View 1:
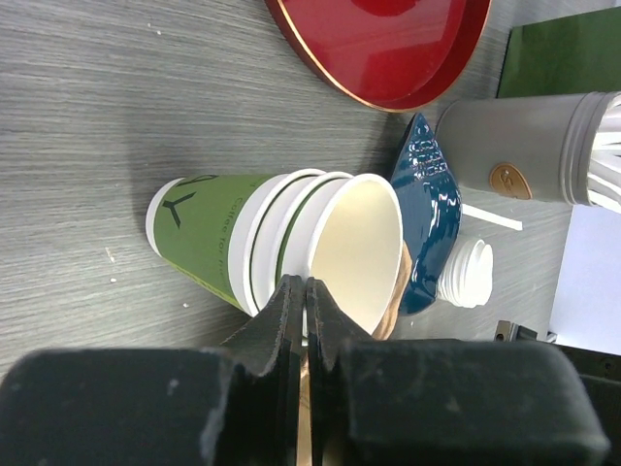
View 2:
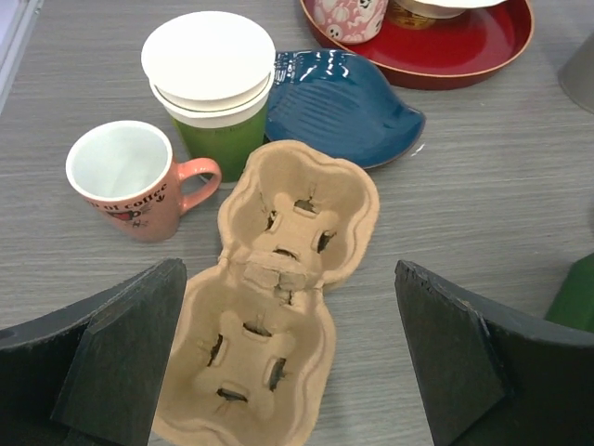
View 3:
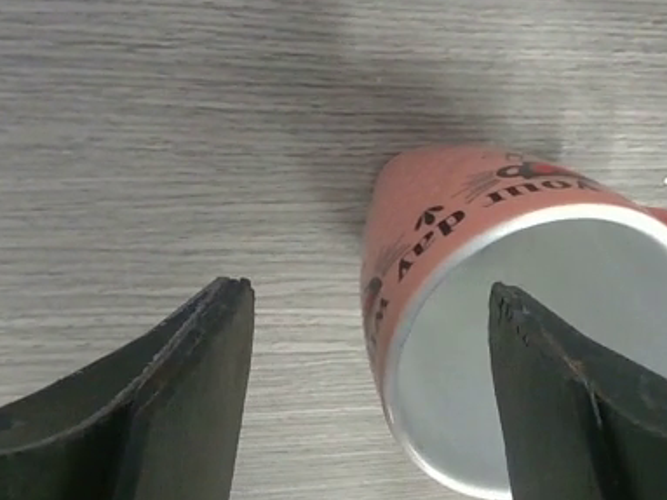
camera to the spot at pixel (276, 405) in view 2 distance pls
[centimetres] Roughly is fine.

23 cm or so.

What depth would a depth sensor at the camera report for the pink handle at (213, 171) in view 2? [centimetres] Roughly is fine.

It's about 27 cm away.

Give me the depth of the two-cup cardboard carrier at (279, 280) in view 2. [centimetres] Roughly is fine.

Roughly 23 cm from the viewpoint.

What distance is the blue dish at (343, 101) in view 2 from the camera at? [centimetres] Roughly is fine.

Maybe 39 cm.

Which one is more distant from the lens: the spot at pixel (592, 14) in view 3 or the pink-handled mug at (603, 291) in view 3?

The farther one is the spot at pixel (592, 14) in view 3.

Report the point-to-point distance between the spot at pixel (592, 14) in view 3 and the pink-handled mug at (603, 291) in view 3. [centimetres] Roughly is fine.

About 9 cm.

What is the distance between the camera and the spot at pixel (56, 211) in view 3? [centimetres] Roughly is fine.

20 cm, roughly.

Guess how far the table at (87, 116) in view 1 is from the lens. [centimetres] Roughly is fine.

Around 22 cm.

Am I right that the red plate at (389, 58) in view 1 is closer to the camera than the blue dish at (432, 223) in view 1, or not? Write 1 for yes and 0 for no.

1

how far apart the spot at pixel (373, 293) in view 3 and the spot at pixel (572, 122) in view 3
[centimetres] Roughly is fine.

Just about 11 cm.

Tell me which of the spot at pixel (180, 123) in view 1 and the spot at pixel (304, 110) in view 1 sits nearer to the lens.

Pretty sure it's the spot at pixel (180, 123) in view 1.

